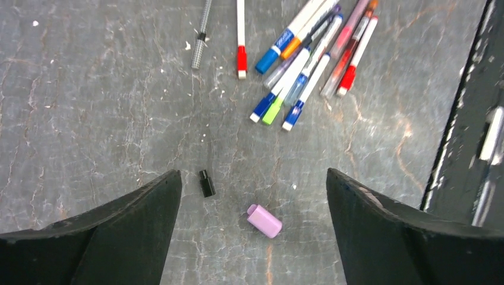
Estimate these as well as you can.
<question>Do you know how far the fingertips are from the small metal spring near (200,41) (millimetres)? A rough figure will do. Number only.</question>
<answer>238</answer>
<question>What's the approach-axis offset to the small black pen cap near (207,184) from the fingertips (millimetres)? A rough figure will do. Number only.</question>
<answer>83</answer>
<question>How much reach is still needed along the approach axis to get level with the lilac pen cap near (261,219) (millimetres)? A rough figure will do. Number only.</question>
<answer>45</answer>
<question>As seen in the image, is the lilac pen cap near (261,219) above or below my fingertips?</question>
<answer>below</answer>
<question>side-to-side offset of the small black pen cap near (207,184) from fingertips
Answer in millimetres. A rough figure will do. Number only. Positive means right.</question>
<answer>-58</answer>
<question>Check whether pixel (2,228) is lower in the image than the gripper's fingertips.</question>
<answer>yes</answer>
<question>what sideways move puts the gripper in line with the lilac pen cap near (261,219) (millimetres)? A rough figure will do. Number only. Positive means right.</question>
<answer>+9</answer>
